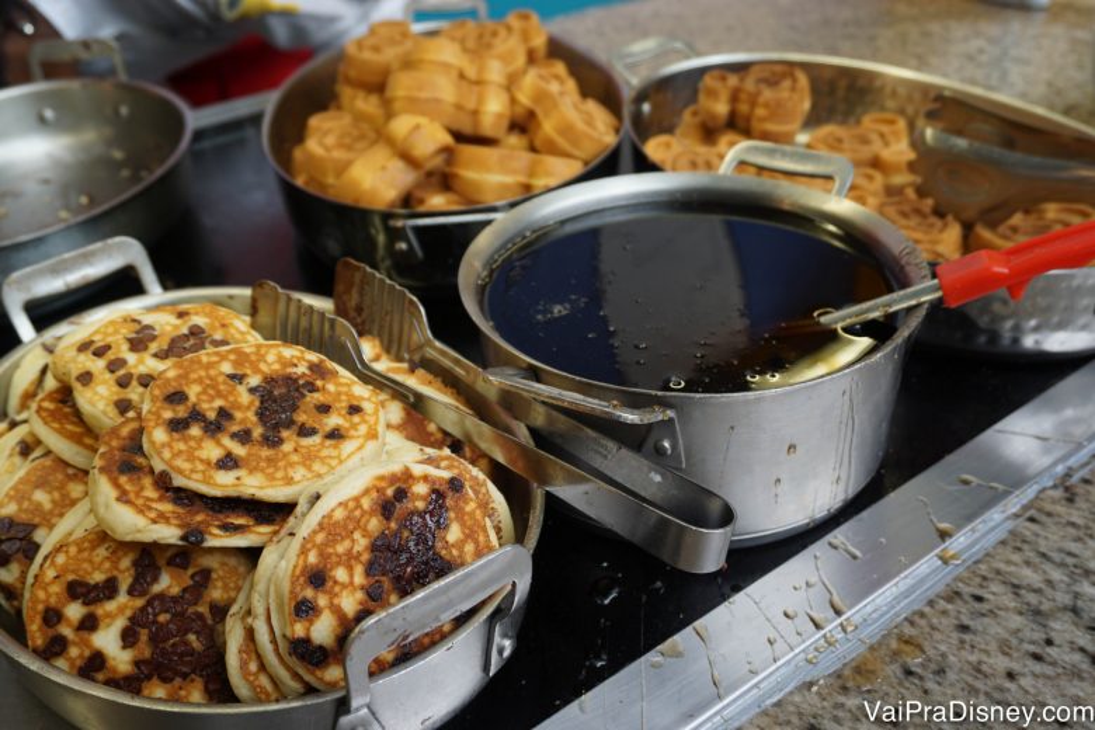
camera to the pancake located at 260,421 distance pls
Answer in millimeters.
About 576 millimetres from the camera.
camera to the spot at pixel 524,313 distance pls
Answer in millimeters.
About 647 millimetres from the camera.
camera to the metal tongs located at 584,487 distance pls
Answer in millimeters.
About 539 millimetres from the camera.
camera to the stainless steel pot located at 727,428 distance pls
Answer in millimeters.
About 567 millimetres from the camera.
